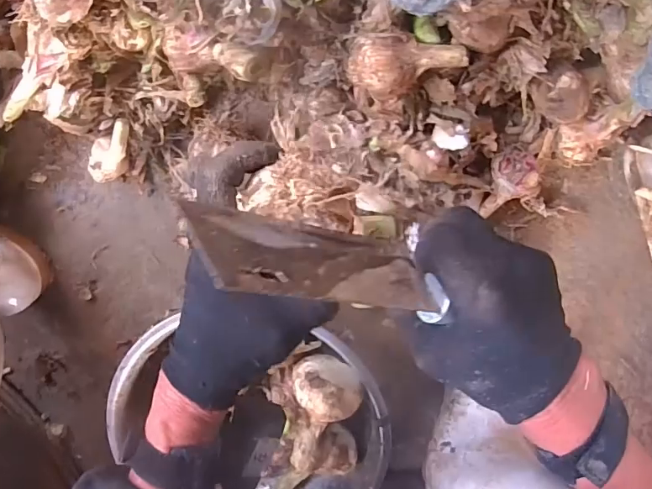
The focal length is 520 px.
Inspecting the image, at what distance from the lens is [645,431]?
1.748ft

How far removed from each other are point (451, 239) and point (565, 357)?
91 millimetres

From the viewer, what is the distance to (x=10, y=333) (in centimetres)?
54.0

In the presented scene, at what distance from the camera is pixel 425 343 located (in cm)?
25.6

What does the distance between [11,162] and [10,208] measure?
5.3cm

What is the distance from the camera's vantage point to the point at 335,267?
22.2 cm

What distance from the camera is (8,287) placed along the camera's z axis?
0.447 m

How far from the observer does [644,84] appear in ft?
0.954

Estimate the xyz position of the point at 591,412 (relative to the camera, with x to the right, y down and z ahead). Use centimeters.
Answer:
(14.7, 8.5, 24.5)

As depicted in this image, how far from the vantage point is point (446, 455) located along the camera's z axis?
417 millimetres

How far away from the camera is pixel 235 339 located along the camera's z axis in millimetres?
247

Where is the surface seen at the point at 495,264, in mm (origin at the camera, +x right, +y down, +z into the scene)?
(77, 7, 227)

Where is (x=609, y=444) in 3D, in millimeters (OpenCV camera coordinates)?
(159, 102, 236)

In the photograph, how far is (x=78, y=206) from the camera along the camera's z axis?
19.85 inches

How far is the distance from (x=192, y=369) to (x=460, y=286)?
139 millimetres
